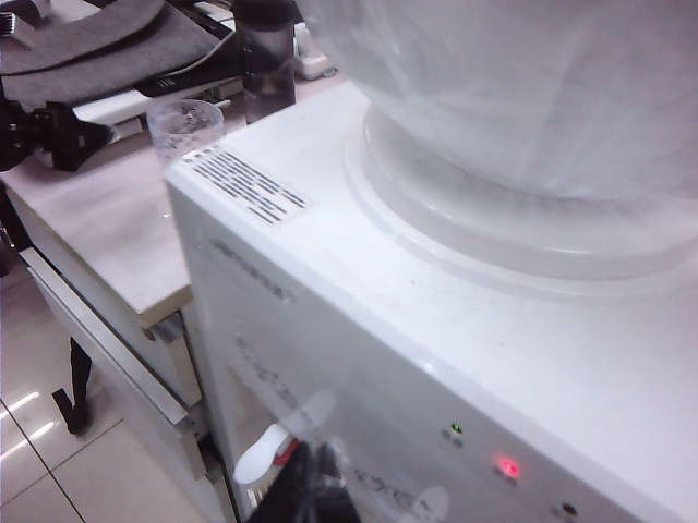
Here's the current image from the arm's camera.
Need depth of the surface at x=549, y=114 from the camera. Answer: 15.3 cm
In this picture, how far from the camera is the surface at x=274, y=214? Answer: 25.3 cm
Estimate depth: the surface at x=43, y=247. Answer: 71.8 cm
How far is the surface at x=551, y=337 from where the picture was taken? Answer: 20.4 cm
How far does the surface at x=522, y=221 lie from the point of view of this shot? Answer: 22.5 cm
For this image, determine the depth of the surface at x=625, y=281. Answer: 22.5 cm
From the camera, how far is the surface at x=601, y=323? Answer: 21.0 cm
